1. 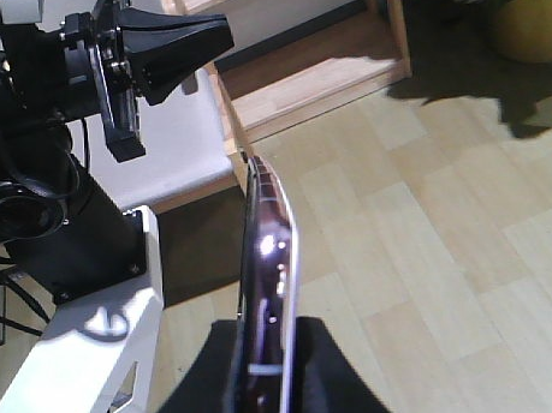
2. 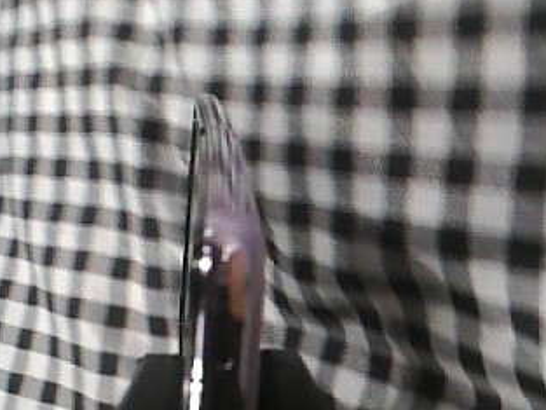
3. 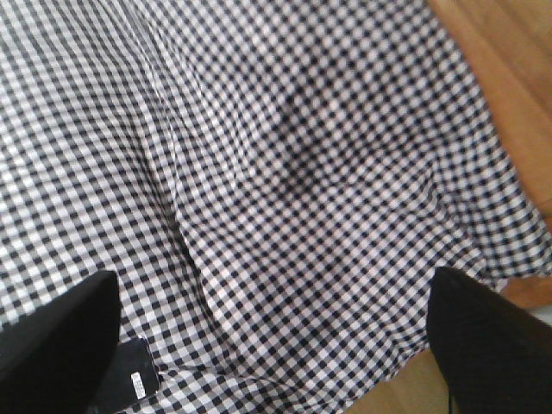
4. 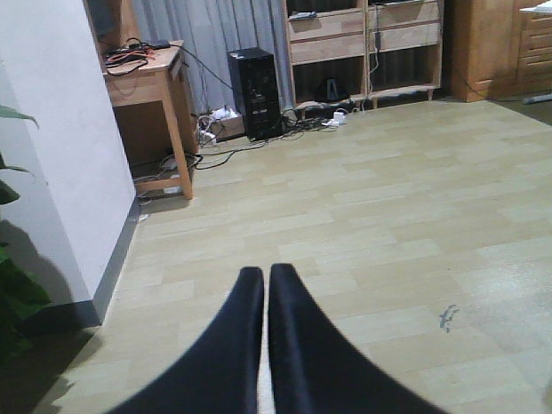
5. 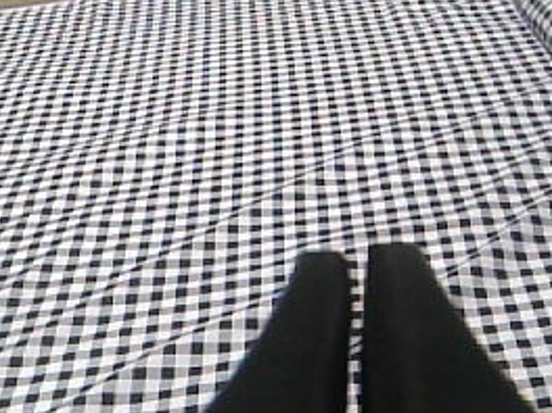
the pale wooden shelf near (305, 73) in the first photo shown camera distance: 1871mm
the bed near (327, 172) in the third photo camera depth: 699mm
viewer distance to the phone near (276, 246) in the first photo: 117mm
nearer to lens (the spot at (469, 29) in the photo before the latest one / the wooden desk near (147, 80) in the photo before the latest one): the wooden desk near (147, 80) in the photo before the latest one
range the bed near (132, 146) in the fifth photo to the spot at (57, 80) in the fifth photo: 242mm
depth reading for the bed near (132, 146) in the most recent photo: 1134mm
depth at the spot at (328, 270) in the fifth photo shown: 109mm
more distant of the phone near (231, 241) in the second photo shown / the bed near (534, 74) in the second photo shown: the bed
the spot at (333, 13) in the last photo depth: 1359mm
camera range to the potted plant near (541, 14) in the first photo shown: 1552mm
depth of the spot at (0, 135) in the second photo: 401mm
